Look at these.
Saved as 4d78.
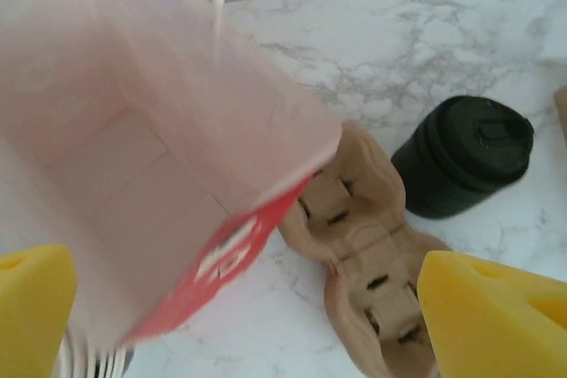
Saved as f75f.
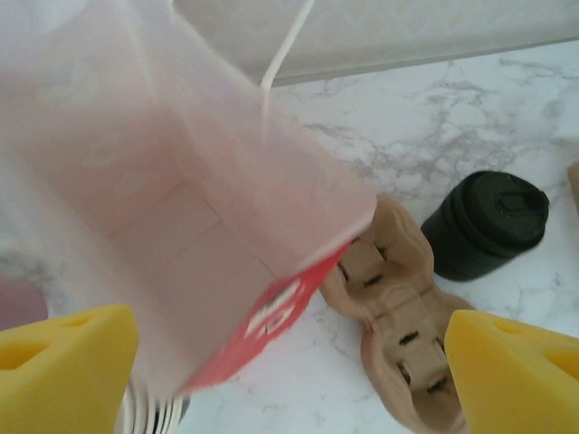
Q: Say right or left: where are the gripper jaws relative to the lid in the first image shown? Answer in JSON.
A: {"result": "left"}
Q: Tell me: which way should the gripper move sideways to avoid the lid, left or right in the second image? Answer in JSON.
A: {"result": "left"}
